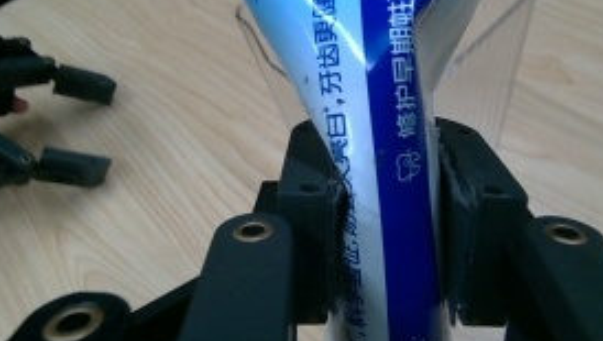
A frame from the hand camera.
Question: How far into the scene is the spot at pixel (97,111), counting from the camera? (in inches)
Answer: ~14.7 in.

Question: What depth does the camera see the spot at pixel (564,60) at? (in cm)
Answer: ~30.1 cm.

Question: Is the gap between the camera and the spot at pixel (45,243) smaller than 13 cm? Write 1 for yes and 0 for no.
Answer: 0

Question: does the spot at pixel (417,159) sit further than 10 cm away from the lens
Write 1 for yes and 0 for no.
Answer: 0

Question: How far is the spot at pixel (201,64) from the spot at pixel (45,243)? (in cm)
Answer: ~16.7 cm.

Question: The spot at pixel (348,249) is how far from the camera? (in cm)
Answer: ~8.5 cm.

